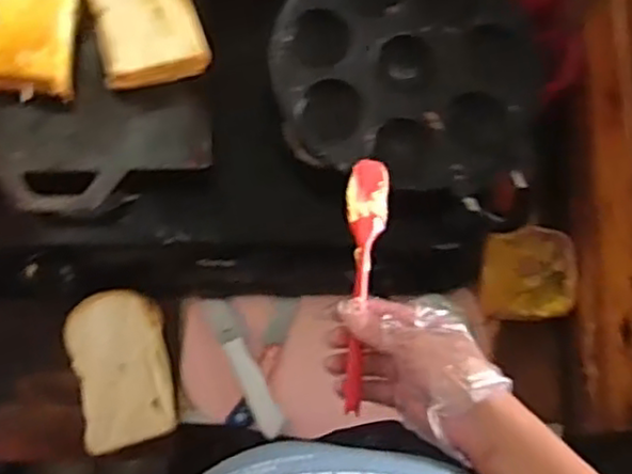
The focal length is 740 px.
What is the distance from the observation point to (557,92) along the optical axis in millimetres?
853

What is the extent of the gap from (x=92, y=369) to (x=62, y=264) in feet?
0.387

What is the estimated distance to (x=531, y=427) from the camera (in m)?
0.497

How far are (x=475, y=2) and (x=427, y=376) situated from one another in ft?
1.596

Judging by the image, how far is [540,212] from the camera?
89.3 cm

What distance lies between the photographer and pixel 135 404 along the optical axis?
75.5cm

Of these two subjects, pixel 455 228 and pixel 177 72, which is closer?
pixel 177 72

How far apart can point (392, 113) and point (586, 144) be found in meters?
0.225

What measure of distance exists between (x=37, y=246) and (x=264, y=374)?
27.9 centimetres

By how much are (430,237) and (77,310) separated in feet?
1.304

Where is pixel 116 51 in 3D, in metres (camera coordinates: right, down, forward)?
(-0.196, -0.182, 0.718)

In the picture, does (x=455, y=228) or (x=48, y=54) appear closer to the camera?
(x=48, y=54)

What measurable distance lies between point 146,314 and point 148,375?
0.064 meters

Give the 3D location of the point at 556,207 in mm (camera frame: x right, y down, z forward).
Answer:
(284, -35, 879)

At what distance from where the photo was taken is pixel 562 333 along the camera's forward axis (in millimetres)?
833

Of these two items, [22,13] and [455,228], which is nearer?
[22,13]

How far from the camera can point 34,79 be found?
2.379ft

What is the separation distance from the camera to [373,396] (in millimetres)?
582

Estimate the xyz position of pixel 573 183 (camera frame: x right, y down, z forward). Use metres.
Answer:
(0.287, -0.060, 0.830)

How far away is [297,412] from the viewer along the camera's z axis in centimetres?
79.6

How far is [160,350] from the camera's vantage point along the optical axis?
781 millimetres
